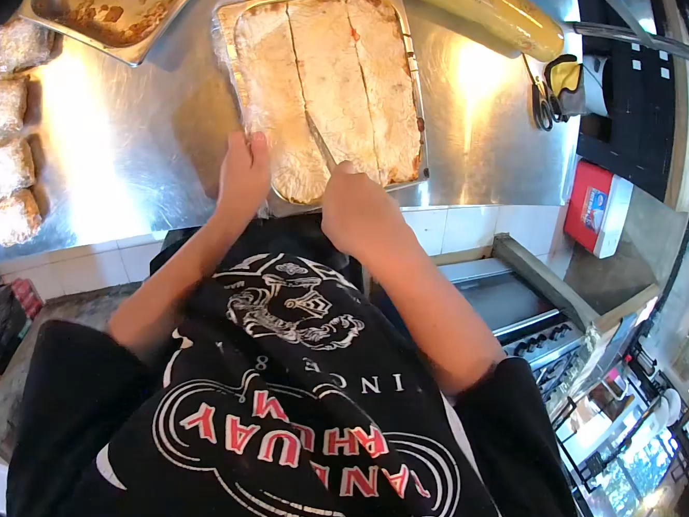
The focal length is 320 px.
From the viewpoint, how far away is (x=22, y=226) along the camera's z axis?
317 millimetres

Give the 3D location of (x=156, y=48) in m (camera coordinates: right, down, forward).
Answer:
(-0.266, -0.329, 0.346)

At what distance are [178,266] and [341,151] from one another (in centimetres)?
27.9

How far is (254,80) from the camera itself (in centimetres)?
36.1

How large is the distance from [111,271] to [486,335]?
1500 mm

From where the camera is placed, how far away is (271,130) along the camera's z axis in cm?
40.2

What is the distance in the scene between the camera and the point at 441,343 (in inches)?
10.83

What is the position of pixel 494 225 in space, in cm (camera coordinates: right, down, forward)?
(92.0, -20.5, 179.2)

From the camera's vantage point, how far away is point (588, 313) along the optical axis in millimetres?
1225

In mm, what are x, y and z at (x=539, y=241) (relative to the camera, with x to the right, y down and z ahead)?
(1408, -138, 1980)

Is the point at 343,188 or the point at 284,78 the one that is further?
the point at 284,78

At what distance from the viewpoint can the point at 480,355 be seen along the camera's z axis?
10.85 inches

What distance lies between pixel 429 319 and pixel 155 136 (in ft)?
1.555

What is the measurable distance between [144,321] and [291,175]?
0.281 metres

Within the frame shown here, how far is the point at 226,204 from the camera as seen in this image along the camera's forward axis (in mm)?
355

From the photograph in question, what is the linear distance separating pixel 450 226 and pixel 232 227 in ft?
4.746

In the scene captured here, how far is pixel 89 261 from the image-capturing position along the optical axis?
1.114m

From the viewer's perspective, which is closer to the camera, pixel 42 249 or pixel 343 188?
pixel 343 188

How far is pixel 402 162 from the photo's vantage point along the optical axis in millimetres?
482

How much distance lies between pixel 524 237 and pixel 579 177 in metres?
0.643
